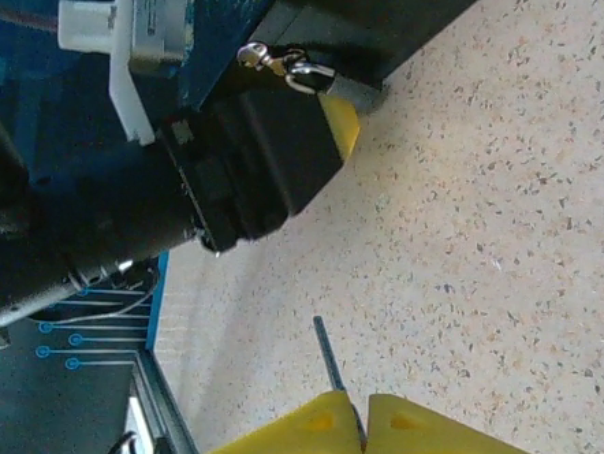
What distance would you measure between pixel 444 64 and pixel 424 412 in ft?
0.70

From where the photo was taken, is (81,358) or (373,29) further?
(81,358)

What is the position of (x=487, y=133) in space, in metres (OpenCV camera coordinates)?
(0.081, -0.041, 0.227)

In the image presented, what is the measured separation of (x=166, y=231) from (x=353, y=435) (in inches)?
7.60

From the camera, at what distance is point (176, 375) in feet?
2.07

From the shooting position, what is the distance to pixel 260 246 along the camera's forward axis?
44.6 centimetres

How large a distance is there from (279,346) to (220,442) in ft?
0.48

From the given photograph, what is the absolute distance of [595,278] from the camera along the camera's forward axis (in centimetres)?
17.3

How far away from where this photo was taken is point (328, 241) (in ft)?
1.13

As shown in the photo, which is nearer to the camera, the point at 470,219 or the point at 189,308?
the point at 470,219

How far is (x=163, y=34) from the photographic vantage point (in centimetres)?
25.0

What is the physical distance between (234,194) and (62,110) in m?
0.59

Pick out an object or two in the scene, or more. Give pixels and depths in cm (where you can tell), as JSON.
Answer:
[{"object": "padlock", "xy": [287, 63], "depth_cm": 25.4}, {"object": "key", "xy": [328, 356]}]

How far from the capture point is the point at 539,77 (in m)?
0.20

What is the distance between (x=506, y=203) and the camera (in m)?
0.21

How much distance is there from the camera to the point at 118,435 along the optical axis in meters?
0.86

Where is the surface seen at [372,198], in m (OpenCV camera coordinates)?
(0.040, -0.016, 0.303)

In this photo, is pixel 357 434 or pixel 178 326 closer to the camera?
pixel 357 434
